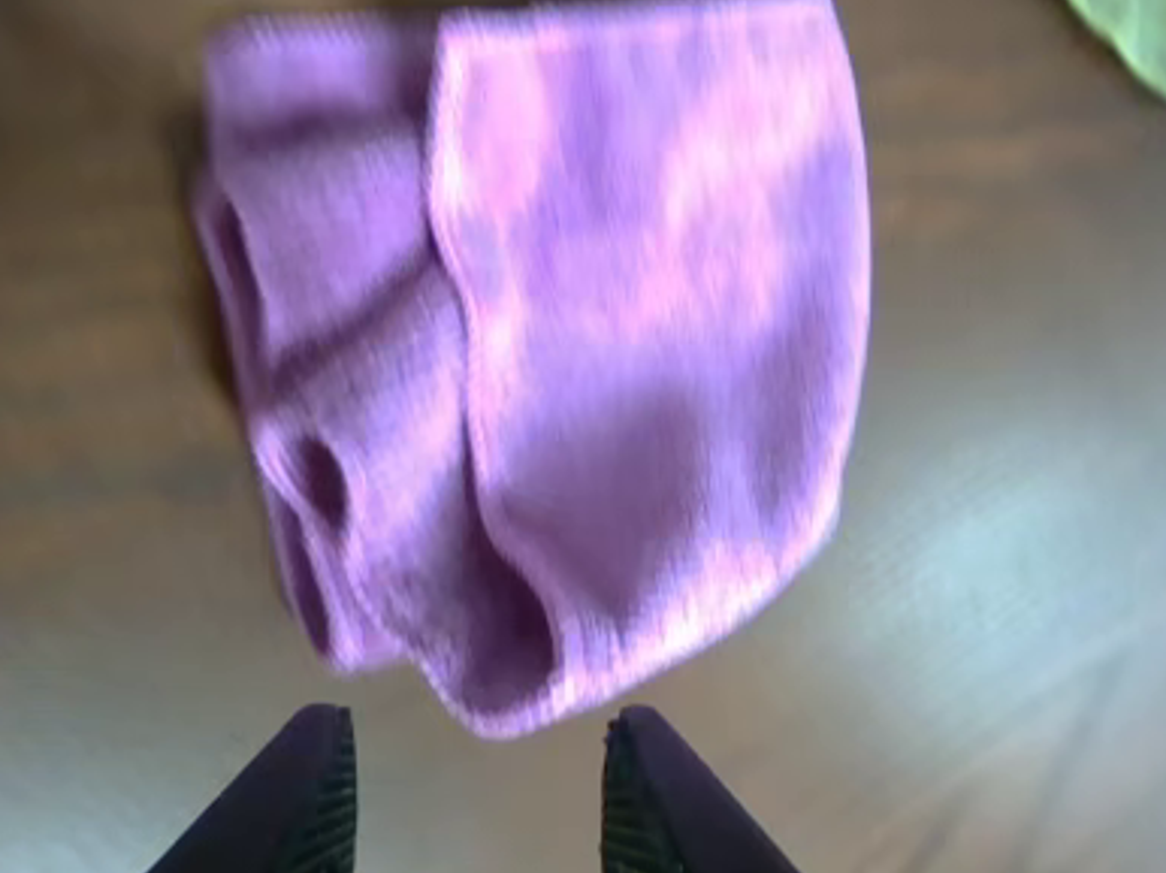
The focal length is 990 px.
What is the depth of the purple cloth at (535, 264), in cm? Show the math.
Physical span: about 12.7 cm
Endpoints: (519, 12), (565, 714)
Span in the image = sqrt((565 - 519)^2 + (714 - 12)^2) = 704 px
Depth = focal length * physical span / span in the image = 990 * 12.7 / 704 = 17.9 cm
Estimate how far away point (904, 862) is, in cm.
29.9
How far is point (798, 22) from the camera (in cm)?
22.0
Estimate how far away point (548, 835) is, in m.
0.231
